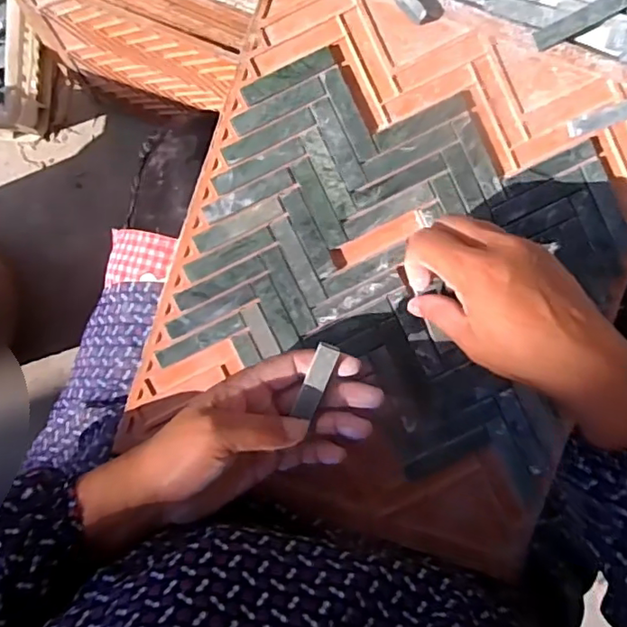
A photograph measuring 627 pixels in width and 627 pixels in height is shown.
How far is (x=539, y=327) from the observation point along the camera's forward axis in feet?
0.972

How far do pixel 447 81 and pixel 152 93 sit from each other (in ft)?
1.469

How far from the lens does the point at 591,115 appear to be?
1.266 feet

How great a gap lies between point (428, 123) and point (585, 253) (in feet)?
0.447

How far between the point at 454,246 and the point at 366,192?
0.091m

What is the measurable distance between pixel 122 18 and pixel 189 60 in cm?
7.3

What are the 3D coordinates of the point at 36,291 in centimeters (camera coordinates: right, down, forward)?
(-42.4, -3.3, 86.3)

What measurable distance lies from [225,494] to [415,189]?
0.231m

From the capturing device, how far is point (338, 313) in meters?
0.400

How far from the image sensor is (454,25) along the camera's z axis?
0.378 m

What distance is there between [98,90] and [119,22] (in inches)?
10.13

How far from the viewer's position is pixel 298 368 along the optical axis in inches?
14.11

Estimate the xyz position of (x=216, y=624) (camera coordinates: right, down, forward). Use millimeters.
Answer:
(-43, 136, 263)

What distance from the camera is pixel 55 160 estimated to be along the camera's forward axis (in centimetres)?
82.4

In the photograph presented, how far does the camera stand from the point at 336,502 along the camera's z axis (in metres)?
0.407

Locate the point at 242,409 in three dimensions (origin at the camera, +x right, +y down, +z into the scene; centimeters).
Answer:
(-4.2, 5.6, 34.5)

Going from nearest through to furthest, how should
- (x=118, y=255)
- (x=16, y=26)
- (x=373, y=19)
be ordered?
(x=373, y=19) < (x=118, y=255) < (x=16, y=26)

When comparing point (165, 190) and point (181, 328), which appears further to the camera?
point (165, 190)

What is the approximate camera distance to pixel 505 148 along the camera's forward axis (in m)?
0.392

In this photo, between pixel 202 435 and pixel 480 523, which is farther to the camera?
pixel 480 523

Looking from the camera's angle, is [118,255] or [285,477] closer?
[285,477]

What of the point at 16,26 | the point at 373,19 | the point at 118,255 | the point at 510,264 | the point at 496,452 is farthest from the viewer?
the point at 16,26

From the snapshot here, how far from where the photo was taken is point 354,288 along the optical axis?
15.63 inches
